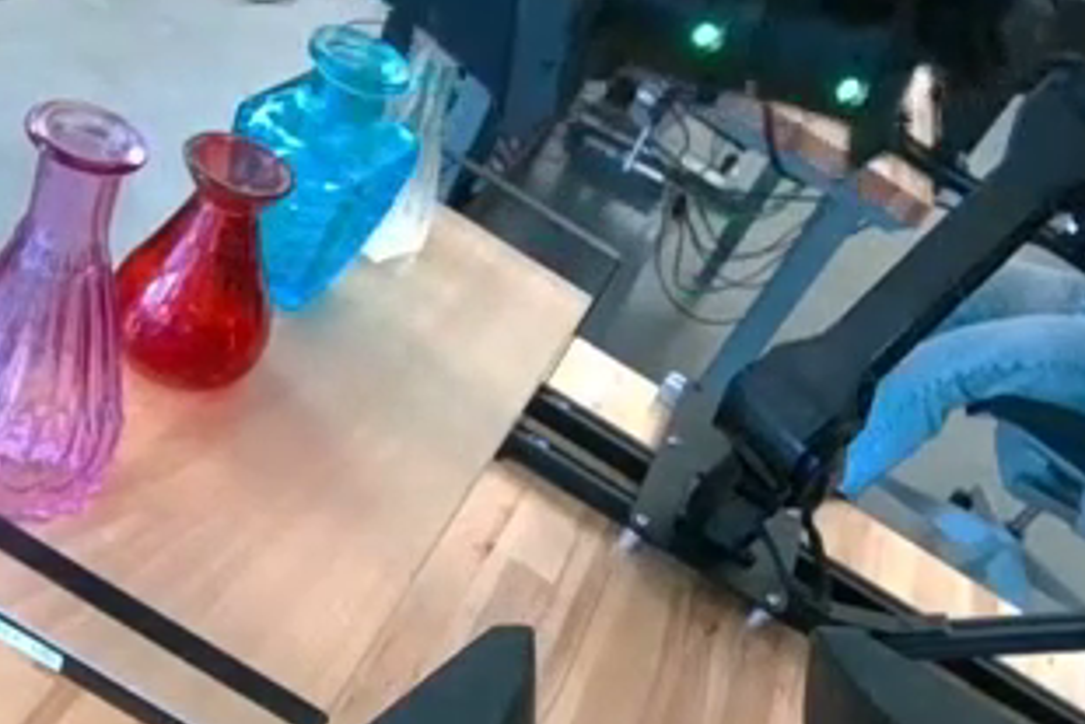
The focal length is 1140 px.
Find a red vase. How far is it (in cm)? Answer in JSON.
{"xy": [194, 274], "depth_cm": 46.7}
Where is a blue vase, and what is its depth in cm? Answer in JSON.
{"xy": [316, 120], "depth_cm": 50.5}
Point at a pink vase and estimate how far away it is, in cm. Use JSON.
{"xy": [22, 417], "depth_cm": 39.0}
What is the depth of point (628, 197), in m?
3.060
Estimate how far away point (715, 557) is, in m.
0.808
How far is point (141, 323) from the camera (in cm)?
47.1
